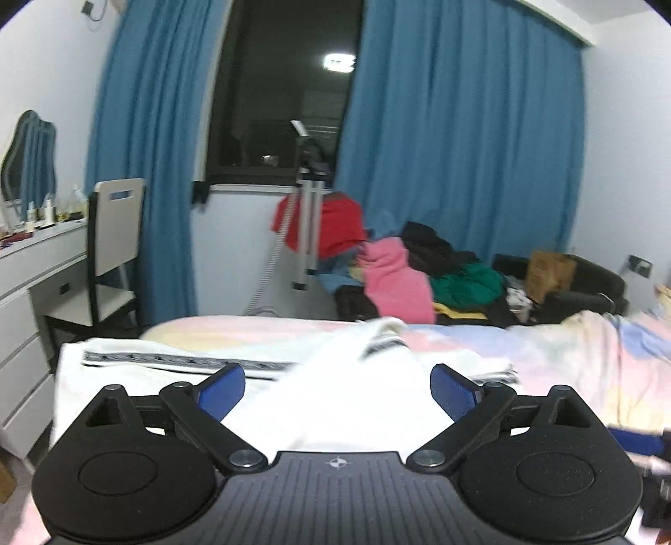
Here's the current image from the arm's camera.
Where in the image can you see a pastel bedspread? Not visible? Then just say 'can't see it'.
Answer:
column 566, row 356
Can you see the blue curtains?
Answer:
yes
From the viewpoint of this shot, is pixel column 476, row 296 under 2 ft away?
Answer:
no
